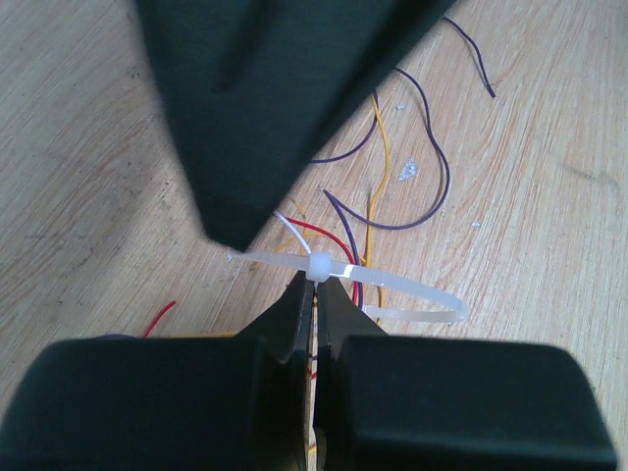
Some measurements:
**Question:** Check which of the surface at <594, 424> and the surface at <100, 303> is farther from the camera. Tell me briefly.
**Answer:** The surface at <100, 303> lies farther out.

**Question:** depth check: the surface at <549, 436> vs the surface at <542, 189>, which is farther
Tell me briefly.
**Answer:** The surface at <542, 189> is further.

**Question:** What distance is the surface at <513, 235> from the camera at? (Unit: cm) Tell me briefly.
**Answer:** I'd estimate 23.1 cm.

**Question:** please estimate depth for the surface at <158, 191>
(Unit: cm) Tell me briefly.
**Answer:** Around 21.8 cm.

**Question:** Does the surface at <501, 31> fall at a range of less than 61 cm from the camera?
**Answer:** yes

